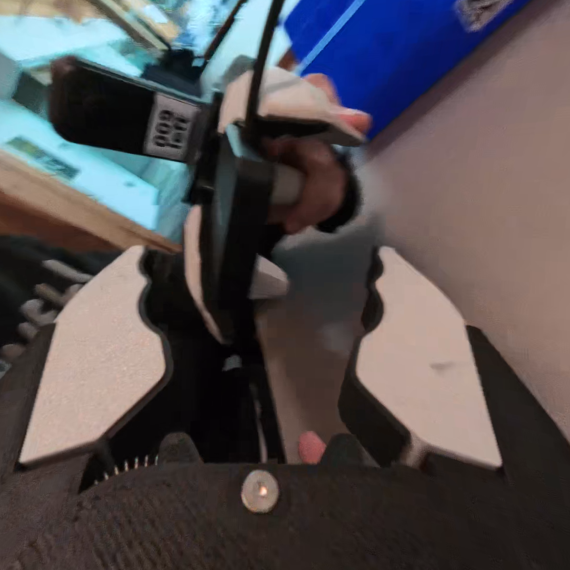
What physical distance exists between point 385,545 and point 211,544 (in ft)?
0.08

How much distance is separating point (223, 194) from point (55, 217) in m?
0.76

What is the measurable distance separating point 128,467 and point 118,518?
0.02 meters

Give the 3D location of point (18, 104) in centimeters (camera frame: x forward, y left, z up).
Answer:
(410.0, 378.4, 256.7)

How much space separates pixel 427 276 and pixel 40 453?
215mm

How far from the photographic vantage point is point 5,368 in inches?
9.83

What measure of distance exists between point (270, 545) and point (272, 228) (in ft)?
0.65

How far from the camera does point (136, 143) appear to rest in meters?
0.20

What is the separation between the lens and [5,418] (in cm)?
6.1

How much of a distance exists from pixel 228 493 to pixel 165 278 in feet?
1.08

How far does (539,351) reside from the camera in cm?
16.4

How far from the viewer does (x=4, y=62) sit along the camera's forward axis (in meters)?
3.71

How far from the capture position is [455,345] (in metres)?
0.09

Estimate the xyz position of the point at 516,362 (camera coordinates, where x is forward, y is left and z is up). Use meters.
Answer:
(0.168, -0.108, -0.035)

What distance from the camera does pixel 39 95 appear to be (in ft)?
13.33

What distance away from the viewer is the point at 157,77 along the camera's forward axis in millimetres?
1265

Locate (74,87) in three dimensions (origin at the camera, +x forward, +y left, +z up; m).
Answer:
(0.159, 0.115, 0.108)

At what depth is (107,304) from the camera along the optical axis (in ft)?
0.29
